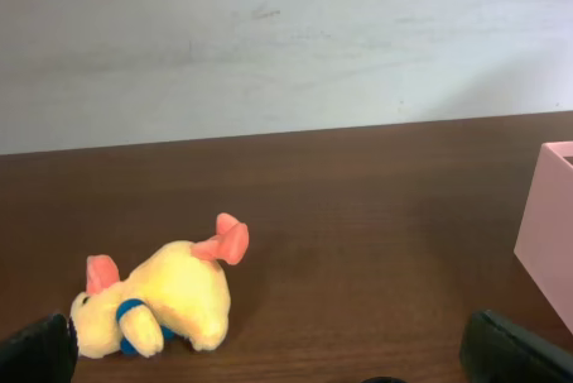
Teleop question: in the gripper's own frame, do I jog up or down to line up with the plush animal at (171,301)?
Down
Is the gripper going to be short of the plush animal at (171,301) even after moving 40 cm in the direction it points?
No
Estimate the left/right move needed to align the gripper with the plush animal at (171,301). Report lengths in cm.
Left 7.0 cm
